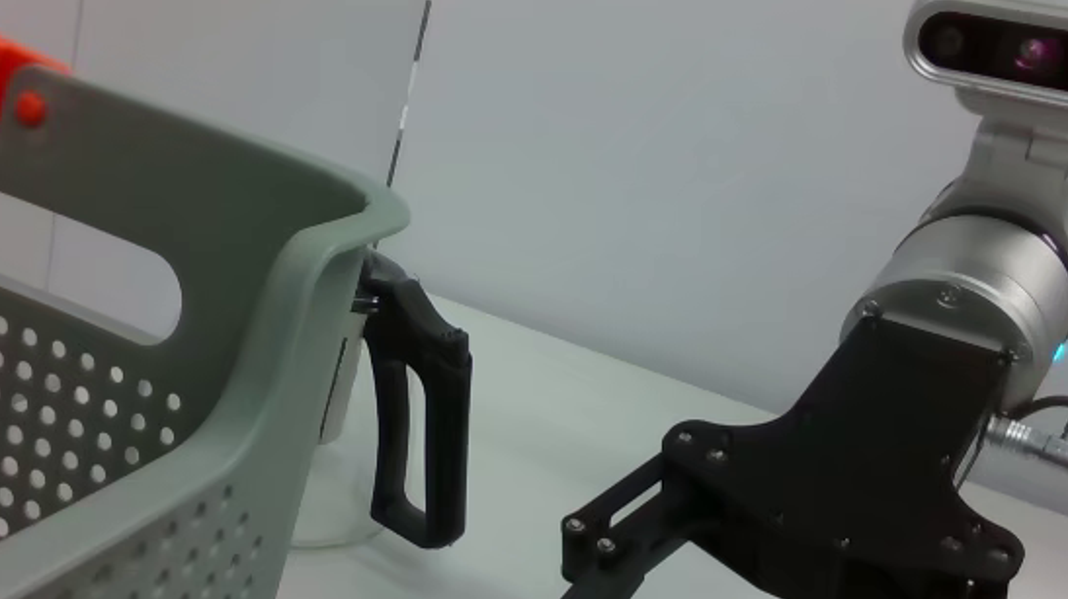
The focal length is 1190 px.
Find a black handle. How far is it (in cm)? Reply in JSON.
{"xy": [407, 334], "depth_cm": 46.1}
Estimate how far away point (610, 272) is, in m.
0.86
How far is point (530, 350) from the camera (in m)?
0.83
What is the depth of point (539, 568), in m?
0.53
